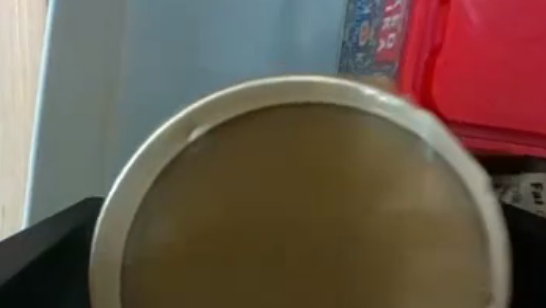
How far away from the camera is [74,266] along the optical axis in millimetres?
88

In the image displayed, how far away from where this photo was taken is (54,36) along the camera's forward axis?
6.53 inches

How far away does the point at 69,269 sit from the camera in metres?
0.086

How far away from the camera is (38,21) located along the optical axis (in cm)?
17.0

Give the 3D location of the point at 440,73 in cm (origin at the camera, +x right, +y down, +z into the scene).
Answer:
(3.1, -1.5, 9.6)

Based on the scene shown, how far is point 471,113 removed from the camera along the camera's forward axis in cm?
9.7

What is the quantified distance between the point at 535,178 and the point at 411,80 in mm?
32

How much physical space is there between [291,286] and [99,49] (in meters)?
0.122

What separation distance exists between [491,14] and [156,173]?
2.63 inches

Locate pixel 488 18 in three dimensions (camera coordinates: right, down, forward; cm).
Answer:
(3.9, -2.5, 9.4)

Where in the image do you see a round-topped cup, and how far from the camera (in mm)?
(298,250), 80 mm

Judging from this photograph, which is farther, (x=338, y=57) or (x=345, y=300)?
(x=338, y=57)

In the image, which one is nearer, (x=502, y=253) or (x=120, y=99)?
(x=502, y=253)

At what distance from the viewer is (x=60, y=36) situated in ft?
0.545

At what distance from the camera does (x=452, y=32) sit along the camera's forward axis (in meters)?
0.094

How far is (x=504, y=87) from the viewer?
0.097 meters

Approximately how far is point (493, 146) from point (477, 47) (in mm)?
20

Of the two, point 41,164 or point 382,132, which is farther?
point 41,164
